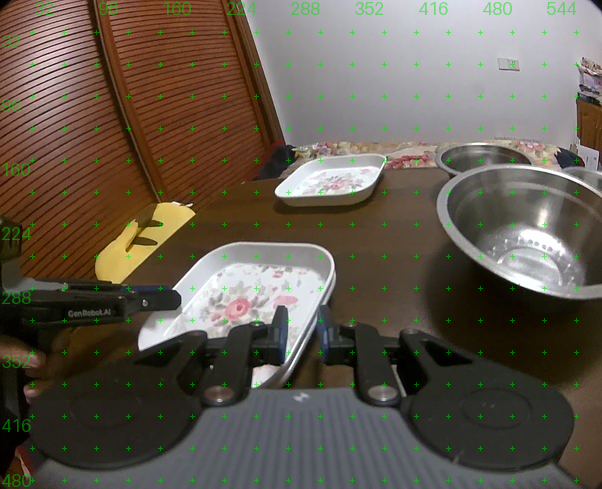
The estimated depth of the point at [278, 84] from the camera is 7.0 feet.
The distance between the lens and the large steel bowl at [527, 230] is 0.7 feet.
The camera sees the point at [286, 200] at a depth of 1.3 feet.
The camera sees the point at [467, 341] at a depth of 0.5 feet.
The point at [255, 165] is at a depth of 4.4 feet.
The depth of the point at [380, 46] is 5.2 feet.
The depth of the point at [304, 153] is 4.5 feet.
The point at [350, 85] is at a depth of 6.2 feet.
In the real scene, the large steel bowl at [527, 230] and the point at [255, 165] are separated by 4.2 feet, point to point.
